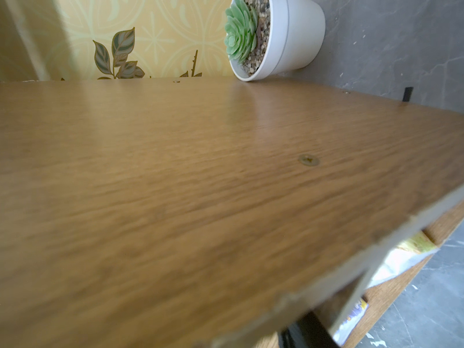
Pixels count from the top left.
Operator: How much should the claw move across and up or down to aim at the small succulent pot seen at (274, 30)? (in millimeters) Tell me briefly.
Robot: Go 47 mm right and 120 mm up.
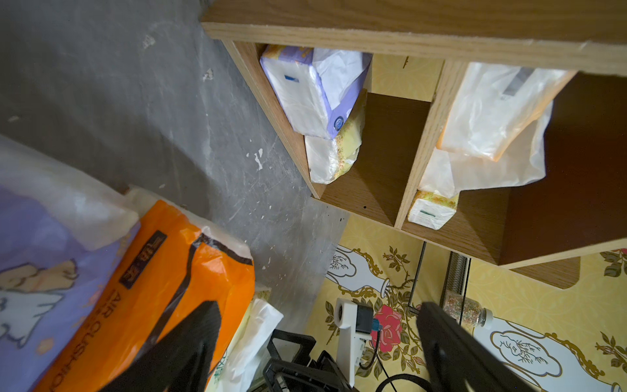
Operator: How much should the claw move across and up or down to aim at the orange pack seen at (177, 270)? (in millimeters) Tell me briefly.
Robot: Go 66 mm left and 8 mm up.
